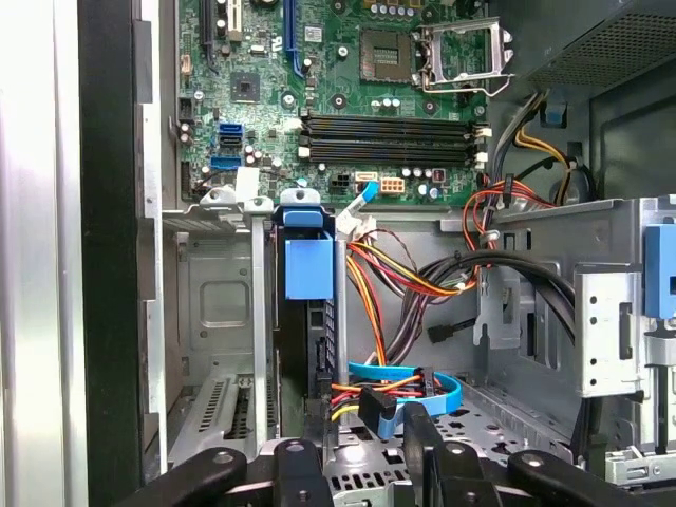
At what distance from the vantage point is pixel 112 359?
0.153m

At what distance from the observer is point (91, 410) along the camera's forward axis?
0.498 ft

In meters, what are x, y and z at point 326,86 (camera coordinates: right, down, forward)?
(-0.009, -0.135, 0.325)

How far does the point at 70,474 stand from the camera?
1.030 ft

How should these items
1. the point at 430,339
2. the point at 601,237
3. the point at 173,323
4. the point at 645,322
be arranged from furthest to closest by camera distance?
the point at 430,339 → the point at 173,323 → the point at 601,237 → the point at 645,322

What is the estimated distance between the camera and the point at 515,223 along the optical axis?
1.019 ft

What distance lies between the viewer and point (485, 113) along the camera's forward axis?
0.347 metres

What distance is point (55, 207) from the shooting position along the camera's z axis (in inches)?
12.20

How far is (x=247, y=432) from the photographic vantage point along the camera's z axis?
0.718 ft

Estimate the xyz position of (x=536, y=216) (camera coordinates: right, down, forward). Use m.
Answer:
(0.133, -0.029, 0.279)

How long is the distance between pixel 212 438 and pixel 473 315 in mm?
239

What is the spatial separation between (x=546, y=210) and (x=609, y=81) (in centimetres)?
14.5

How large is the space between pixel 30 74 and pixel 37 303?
6.70 inches

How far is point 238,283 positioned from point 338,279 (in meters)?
0.157

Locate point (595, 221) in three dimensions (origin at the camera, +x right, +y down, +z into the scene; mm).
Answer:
(145, -21, 233)

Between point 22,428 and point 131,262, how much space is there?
0.253 metres

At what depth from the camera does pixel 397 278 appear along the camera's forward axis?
10.48 inches

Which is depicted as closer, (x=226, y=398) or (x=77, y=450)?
(x=226, y=398)

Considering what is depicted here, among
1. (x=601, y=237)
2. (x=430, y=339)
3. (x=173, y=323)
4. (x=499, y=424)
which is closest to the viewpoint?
(x=601, y=237)

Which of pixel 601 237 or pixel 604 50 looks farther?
pixel 604 50

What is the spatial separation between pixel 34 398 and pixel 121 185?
25.1 centimetres

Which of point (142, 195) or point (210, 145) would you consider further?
point (210, 145)

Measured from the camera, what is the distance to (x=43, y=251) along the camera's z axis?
1.014ft
